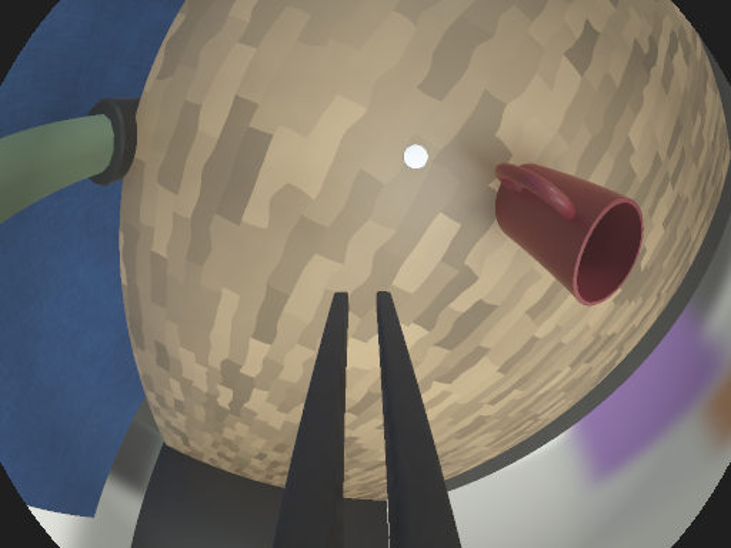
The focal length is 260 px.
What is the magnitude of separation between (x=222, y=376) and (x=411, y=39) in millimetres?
435

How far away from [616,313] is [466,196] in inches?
14.39

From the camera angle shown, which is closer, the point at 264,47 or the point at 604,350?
the point at 264,47

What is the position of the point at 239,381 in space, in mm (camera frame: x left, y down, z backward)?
(180, 154, -312)

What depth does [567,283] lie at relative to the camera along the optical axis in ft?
0.390

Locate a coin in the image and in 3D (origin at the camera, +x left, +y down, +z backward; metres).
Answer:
(414,156), at (-0.036, -0.087, -0.173)

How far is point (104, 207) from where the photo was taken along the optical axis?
0.890 ft

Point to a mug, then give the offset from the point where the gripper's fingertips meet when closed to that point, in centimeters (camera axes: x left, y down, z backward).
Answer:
(571, 230), offset (-11.5, -3.5, 0.4)

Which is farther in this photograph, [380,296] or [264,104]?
[264,104]

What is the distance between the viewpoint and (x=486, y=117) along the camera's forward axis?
157mm

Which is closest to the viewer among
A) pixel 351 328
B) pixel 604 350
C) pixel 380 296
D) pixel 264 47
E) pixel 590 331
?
pixel 380 296

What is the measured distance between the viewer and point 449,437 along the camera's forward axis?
423 millimetres

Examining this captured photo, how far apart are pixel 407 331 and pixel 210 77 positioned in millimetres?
301

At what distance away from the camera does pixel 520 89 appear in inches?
5.55

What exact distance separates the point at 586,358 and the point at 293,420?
1.749 ft

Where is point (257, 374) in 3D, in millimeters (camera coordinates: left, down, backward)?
(143, 134, -301)

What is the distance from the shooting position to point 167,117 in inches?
5.62

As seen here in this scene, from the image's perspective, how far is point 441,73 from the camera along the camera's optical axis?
0.462 feet

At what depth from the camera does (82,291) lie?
0.263 metres
